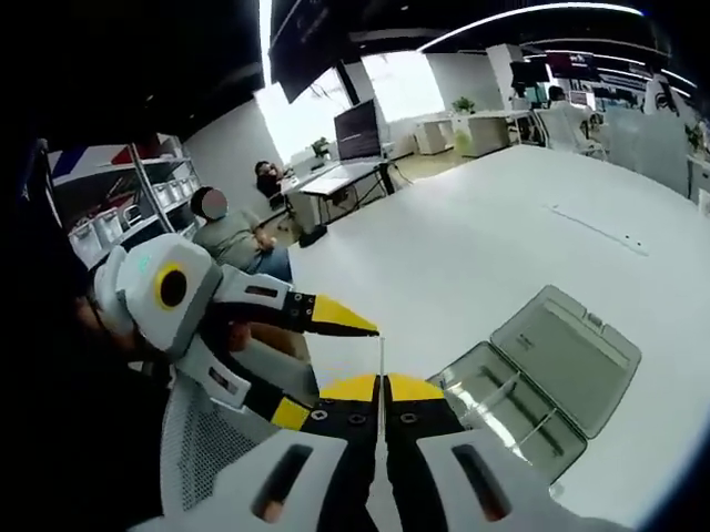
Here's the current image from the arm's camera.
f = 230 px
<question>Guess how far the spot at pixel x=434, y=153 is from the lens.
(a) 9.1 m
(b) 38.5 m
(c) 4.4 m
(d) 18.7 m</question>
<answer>c</answer>
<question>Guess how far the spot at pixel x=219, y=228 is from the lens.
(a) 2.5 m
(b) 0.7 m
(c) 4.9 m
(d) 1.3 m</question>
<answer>d</answer>
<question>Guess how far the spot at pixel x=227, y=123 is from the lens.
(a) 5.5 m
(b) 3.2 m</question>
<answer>b</answer>
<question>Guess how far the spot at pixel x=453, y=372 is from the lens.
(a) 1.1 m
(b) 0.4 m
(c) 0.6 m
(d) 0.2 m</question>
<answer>d</answer>
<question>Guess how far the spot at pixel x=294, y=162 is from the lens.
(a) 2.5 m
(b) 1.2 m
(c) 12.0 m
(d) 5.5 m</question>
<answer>a</answer>
